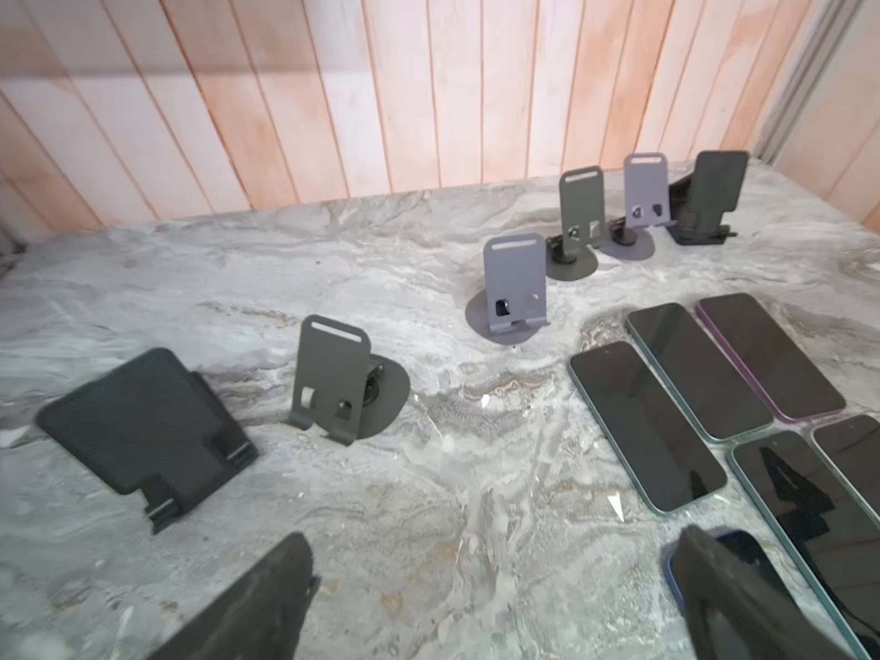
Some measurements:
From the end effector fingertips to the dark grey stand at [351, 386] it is twenty-one centimetres.
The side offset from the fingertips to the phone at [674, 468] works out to fourteen centimetres to the right.
